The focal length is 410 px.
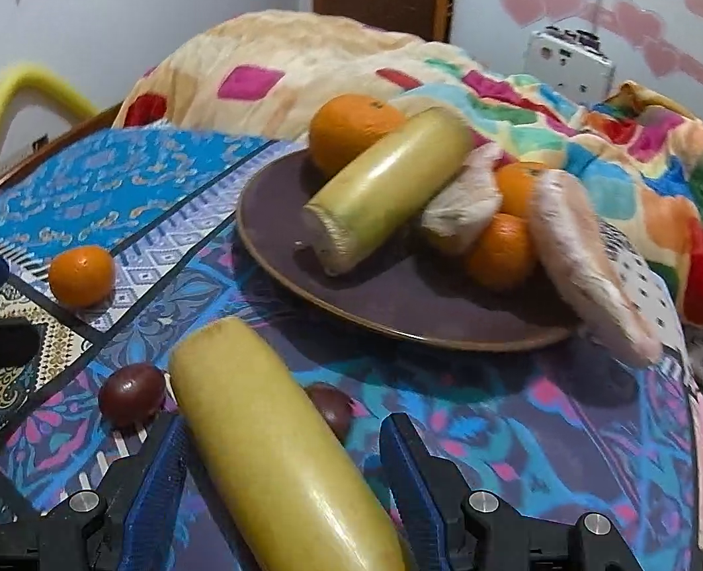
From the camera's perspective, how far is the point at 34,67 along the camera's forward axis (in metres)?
0.848

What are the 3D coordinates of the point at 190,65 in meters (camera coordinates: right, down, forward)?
(-0.264, -0.399, 0.610)

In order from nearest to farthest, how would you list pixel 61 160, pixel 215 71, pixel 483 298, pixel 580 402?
pixel 580 402
pixel 483 298
pixel 61 160
pixel 215 71

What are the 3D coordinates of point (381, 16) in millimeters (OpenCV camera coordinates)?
(269, -1739, 2238)

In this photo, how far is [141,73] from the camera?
1.329 m

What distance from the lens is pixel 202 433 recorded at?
10.2 cm

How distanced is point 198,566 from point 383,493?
0.202ft

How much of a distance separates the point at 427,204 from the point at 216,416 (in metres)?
0.140

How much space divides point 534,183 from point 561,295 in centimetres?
5.5

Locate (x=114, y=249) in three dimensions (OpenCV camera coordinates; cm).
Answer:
(-13.0, -2.3, 19.9)

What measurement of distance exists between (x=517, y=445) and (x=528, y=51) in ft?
5.641

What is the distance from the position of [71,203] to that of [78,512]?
25.4cm

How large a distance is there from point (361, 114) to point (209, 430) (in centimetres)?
18.8

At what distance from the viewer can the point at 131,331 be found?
156 mm

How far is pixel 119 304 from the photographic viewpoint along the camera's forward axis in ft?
0.551

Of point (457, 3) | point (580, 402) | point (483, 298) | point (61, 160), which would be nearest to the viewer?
point (580, 402)

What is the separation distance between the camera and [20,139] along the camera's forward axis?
0.914 m

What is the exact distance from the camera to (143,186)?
25.3cm

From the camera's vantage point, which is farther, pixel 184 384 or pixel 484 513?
pixel 184 384

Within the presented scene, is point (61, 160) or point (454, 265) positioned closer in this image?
point (454, 265)

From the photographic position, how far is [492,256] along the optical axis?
17.5cm

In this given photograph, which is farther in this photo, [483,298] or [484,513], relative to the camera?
[483,298]

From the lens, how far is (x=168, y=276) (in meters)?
0.184
